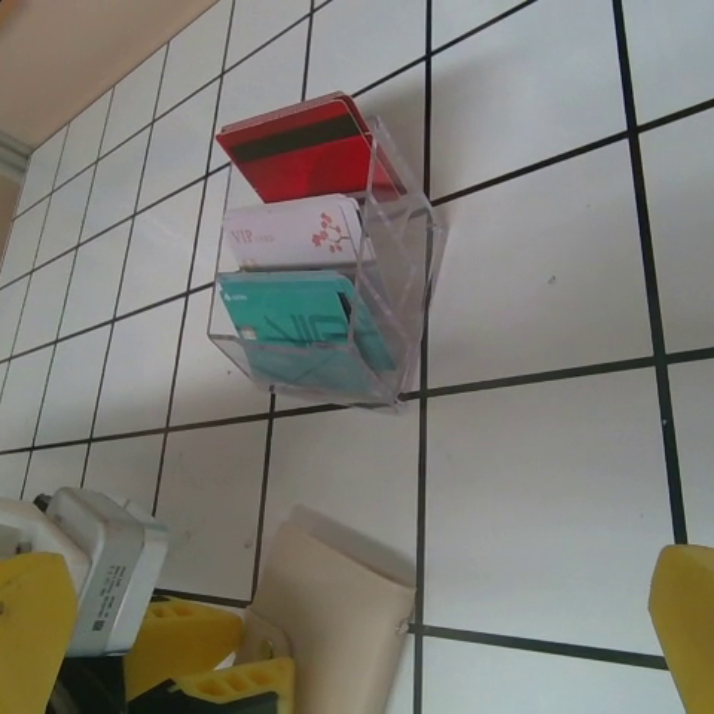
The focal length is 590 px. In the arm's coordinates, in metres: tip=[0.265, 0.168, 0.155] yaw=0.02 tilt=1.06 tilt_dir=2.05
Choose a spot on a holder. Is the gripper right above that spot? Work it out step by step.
Holder: at (366, 368)
Going straight down, the gripper lands at: (628, 601)
Gap right in the image ~ -0.080 m
Gap up in the image ~ 0.098 m
Image right, in the arm's axes = (cos(yaw), sin(yaw)) = (cos(0.02), sin(0.02)) = (1.000, 0.020)
Image up, in the arm's axes = (-sin(yaw), cos(yaw)) = (-0.020, 1.000)
Move = gap right * image right + gap up * image up = -0.080 * (1.000, 0.020) + 0.098 * (-0.020, 1.000) = (-0.082, 0.096) m
Goal = tip + move = (0.265, 0.168) + (-0.082, 0.096) = (0.183, 0.264) m
Length of the move = sqrt((-0.082)**2 + 0.096**2) = 0.126 m
Lined up (within 0.02 m)? 0.126 >= 0.02, so no
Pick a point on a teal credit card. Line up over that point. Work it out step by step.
Teal credit card: at (290, 316)
Going straight down, the gripper lands at: (628, 601)
Gap right in the image ~ -0.114 m
Gap up in the image ~ 0.130 m
Image right, in the arm's axes = (cos(yaw), sin(yaw)) = (cos(0.02), sin(0.02)) = (1.000, 0.020)
Image up, in the arm's axes = (-sin(yaw), cos(yaw)) = (-0.020, 1.000)
Move = gap right * image right + gap up * image up = -0.114 * (1.000, 0.020) + 0.130 * (-0.020, 1.000) = (-0.117, 0.128) m
Goal = tip + move = (0.265, 0.168) + (-0.117, 0.128) = (0.148, 0.296) m
Length of the move = sqrt((-0.117)**2 + 0.128**2) = 0.173 m
Lined up already (within 0.02 m)? 0.173 >= 0.02, so no
